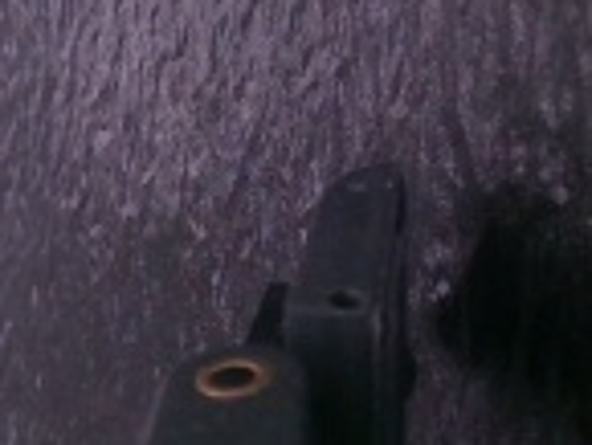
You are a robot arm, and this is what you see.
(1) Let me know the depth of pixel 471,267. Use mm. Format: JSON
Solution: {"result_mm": 96}
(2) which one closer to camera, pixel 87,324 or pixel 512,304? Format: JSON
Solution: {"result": "pixel 512,304"}
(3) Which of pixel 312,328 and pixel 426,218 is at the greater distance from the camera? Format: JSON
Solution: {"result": "pixel 426,218"}
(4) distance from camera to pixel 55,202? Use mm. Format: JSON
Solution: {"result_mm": 187}
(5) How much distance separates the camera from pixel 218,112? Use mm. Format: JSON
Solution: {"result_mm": 147}
